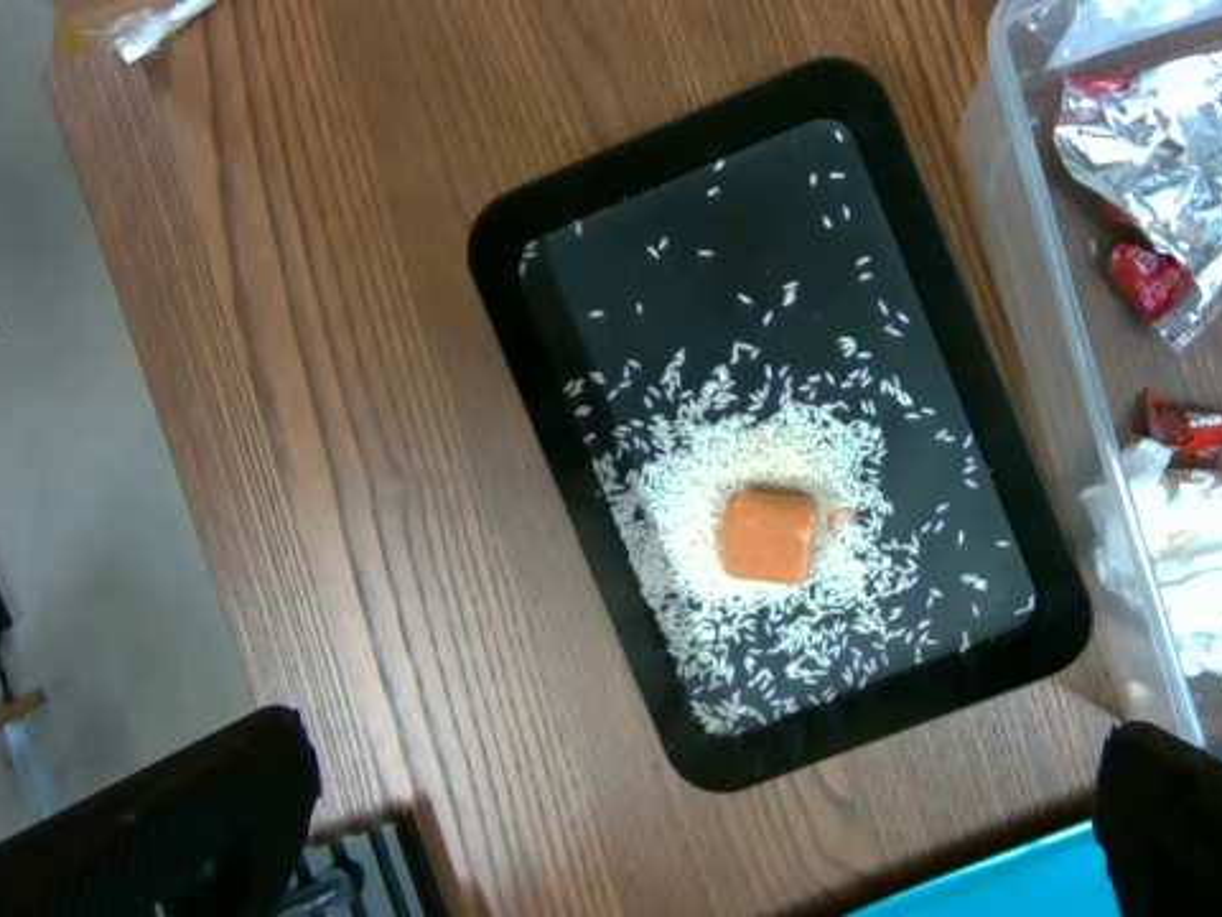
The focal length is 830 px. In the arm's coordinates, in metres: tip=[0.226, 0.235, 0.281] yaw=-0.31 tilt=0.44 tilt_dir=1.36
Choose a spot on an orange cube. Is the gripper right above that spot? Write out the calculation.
Orange cube: at (770, 520)
Where the gripper would land: (732, 529)
Gap right in the picture ≈ 0.016 m
Gap up in the picture ≈ 0.004 m
Picture right, in the arm's axes = (cos(yaw), sin(yaw)) = (cos(-0.31), sin(-0.31)) = (0.952, -0.305)
Picture up, in the arm's axes = (-sin(yaw), cos(yaw)) = (0.305, 0.952)
Move = gap right × picture right + gap up × picture up = 0.016 × (0.952, -0.305) + 0.004 × (0.305, 0.952) = (0.016, -0.001) m
New position = tip + move = (0.226, 0.235) + (0.016, -0.001) = (0.242, 0.234) m
Distance to move = √(0.016² + (-0.001)²) = 0.016 m
Lined up (within 0.02 m)? 0.016 < 0.02, so yes
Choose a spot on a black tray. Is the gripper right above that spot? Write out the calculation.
Black tray: at (826, 90)
Where the gripper would land: (732, 529)
Gap right in the picture ≈ 0.040 m
Gap up in the picture ≈ 0.194 m
Picture right, in the arm's axes = (cos(yaw), sin(yaw)) = (cos(-0.31), sin(-0.31)) = (0.952, -0.305)
Picture up, in the arm's axes = (-sin(yaw), cos(yaw)) = (0.305, 0.952)
Move = gap right × picture right + gap up × picture up = 0.040 × (0.952, -0.305) + 0.194 × (0.305, 0.952) = (0.097, 0.172) m
New position = tip + move = (0.226, 0.235) + (0.097, 0.172) = (0.323, 0.407) m
Distance to move = √(0.097² + 0.172²) = 0.197 m
Lined up (within 0.02 m)? 0.197 ≥ 0.02, so no
